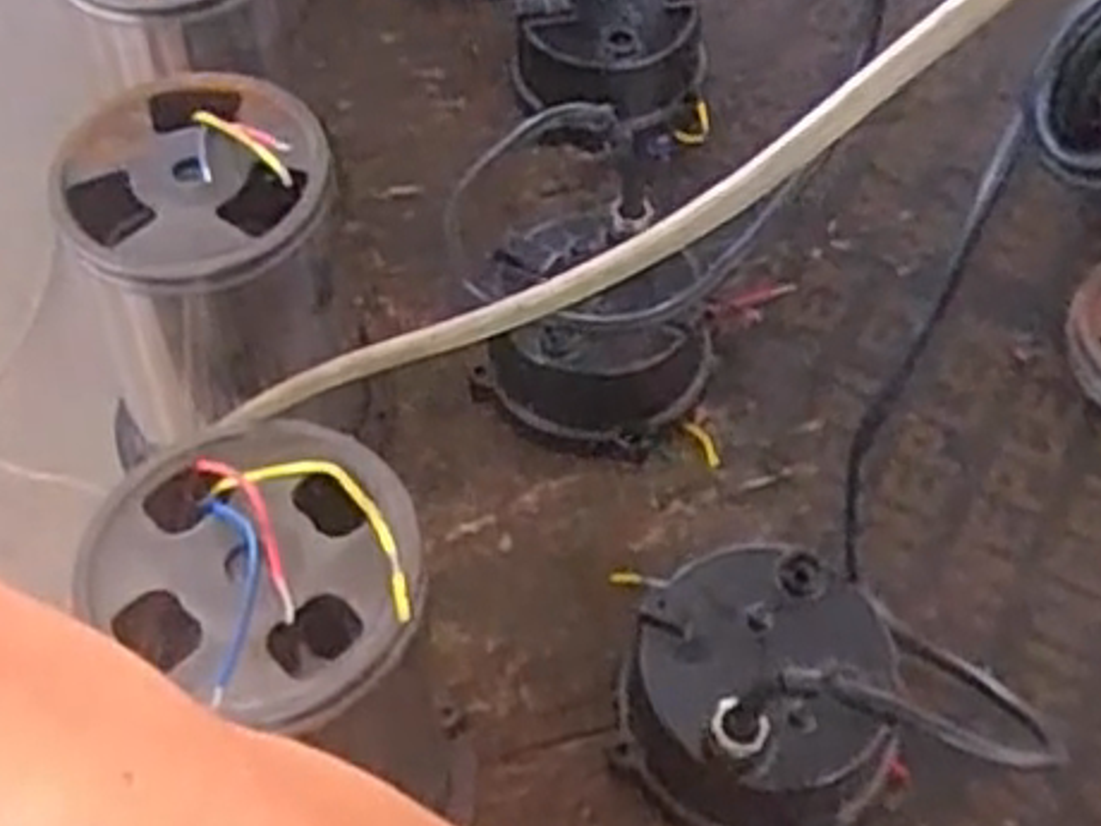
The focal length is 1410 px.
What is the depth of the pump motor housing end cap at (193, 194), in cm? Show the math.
Opposite edges: (54, 181), (332, 181)
Actual size ~ 12.0 cm
Apparent size = 332 - 54 = 278 px
Distance = focal length * actual size / apparent size = 1410 * 12.0 / 278 = 60.9 cm
